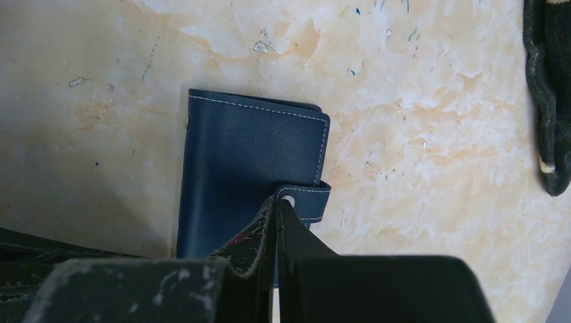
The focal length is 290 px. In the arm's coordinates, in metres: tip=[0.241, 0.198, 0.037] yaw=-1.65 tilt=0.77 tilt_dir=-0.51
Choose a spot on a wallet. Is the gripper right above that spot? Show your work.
Wallet: at (256, 142)
Spot straight below the gripper: (263, 191)
Offset right in the image ≈ -0.009 m
Offset up in the image ≈ 0.031 m
Image right, in the arm's axes = (cos(yaw), sin(yaw)) = (cos(-1.65), sin(-1.65)) = (-0.079, -0.997)
Image up, in the arm's axes = (-sin(yaw), cos(yaw)) = (0.997, -0.079)
Move = offset right × image right + offset up × image up = -0.009 × (-0.079, -0.997) + 0.031 × (0.997, -0.079) = (0.032, 0.007) m
Goal = tip + move = (0.241, 0.198) + (0.032, 0.007) = (0.273, 0.205) m
Distance to move = √(0.032² + 0.007²) = 0.033 m
Lined up (within 0.02 m)? 0.033 ≥ 0.02, so no
